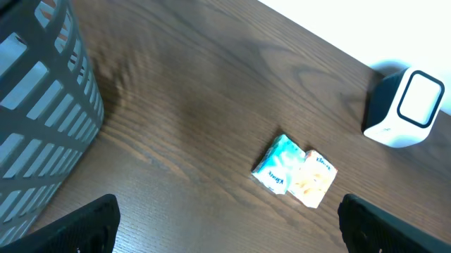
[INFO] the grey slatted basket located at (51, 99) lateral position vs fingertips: Left: 0.141 m
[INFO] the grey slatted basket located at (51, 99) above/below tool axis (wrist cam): Up: 0.012 m
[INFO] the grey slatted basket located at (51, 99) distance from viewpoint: 0.183 m
